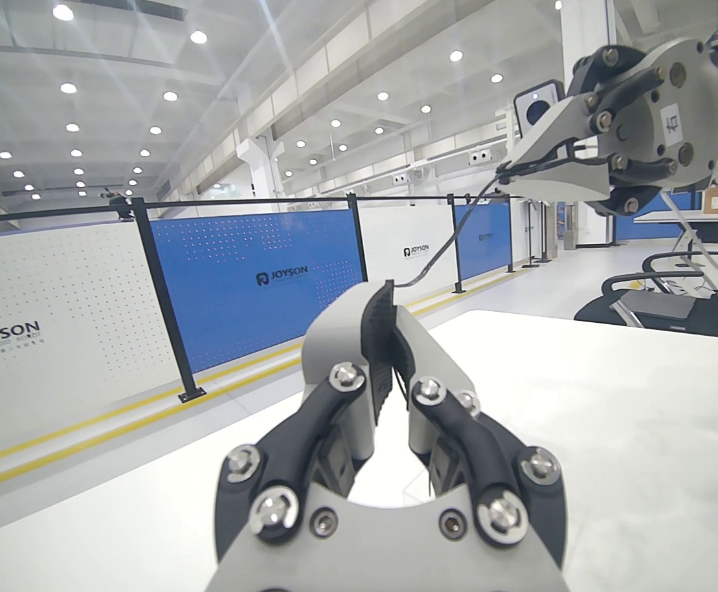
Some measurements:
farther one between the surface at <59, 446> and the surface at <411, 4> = The surface at <411, 4>
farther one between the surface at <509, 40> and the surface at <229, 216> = The surface at <509, 40>
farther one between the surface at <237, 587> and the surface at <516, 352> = The surface at <516, 352>
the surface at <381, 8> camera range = 388 centimetres
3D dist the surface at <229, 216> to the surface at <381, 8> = 377 centimetres
